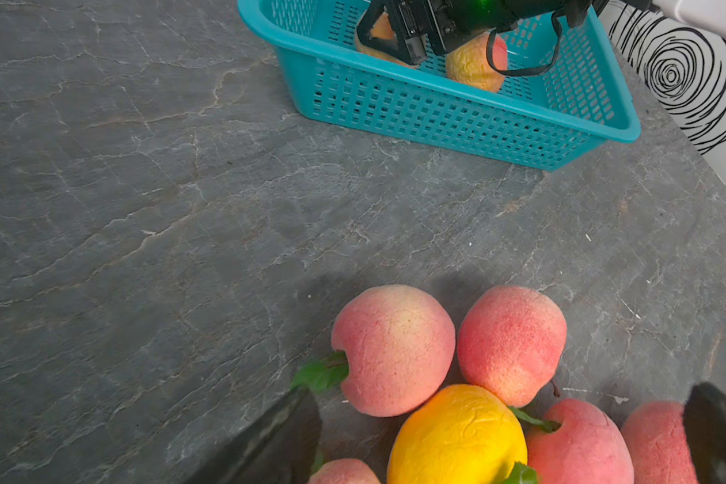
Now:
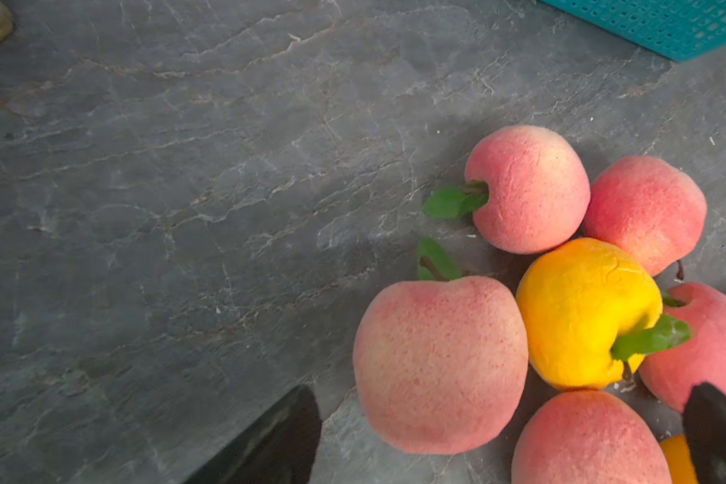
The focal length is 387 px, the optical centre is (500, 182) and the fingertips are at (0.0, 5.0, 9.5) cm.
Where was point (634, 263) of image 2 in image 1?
[494, 408]
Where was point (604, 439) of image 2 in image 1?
out of view
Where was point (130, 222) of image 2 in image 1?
out of view
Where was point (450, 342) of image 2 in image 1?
out of view
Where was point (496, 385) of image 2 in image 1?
out of view
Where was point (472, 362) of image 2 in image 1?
out of view
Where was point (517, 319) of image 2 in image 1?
out of view
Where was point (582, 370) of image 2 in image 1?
out of view
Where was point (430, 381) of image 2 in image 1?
out of view
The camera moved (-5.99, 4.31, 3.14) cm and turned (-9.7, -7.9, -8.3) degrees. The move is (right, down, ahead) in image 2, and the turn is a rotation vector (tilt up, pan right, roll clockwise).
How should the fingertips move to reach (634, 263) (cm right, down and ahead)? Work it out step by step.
Match in image 1: (494, 408)
Lens distortion: small
Corrected for the turn = (494, 408) rotated by (9.7, 7.9, 8.3) degrees = (520, 329)
Parallax in x = 520 - 634 = -114 px
Pixels from centre = 520 - 500 = 20 px
Depth = (focal length * move right - pixels from centre * move ahead) / parallax = (387 * (-5.99) - 20 * 3.14) / (-114) = (-2318.13 - 62.8) / (-114) = -2380.93 / (-114) = 20.9 cm
Right of the camera ≈ 7.2 cm
Down from the camera ≈ 4.1 cm
From the fingertips = (right, down, depth) - fingertips = (7.2, 4.1, 20.9) - (0.0, 5.0, 9.5) = (7.2, -0.9, 11.4) cm
Would the fingertips close on that exact spot? no
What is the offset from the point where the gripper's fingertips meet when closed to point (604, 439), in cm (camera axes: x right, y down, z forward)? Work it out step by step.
Match in image 1: out of view, so can't triangulate
Depth ≈ 17.1 cm
Right of the camera ≈ 4.6 cm
Down from the camera ≈ 10.7 cm
From the fingertips = (right, down, depth) - fingertips = (4.6, 10.7, 17.1) - (0.0, 5.0, 9.5) = (4.6, 5.7, 7.6) cm
Would the fingertips close on that exact spot? no
